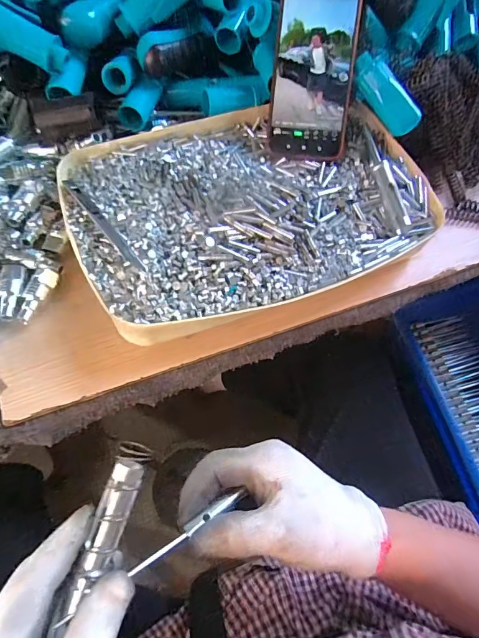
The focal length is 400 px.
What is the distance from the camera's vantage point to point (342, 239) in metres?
0.369

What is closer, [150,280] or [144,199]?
[150,280]

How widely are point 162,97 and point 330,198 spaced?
23.0 centimetres

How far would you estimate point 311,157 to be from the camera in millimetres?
403

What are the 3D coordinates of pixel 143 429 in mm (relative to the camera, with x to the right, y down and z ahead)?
(-214, 247, 886)

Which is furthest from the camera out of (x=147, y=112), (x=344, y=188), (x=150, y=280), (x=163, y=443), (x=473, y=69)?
(x=163, y=443)

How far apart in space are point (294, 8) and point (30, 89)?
28.9cm

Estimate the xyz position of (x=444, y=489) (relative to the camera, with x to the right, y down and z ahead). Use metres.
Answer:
(0.300, 0.250, 0.583)

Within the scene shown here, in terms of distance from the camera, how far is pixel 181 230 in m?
0.336

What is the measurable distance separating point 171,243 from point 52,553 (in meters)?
0.228

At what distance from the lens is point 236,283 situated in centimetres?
32.6

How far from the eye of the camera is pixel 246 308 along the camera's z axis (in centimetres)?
32.1

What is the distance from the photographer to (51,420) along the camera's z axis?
1.057 feet

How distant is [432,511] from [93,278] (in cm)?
41.2

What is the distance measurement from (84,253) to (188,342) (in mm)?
116

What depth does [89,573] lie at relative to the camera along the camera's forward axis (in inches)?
8.90

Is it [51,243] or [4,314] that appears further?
[51,243]

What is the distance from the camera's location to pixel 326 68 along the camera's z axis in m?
0.391

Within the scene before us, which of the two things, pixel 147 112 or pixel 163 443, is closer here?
pixel 147 112

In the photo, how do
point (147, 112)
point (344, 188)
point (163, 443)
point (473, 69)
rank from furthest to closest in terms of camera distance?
point (163, 443) > point (473, 69) > point (147, 112) > point (344, 188)

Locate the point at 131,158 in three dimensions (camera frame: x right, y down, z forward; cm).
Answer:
(-10.7, -15.9, 39.6)

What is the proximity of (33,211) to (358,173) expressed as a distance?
1.056 feet

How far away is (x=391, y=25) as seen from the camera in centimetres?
43.6
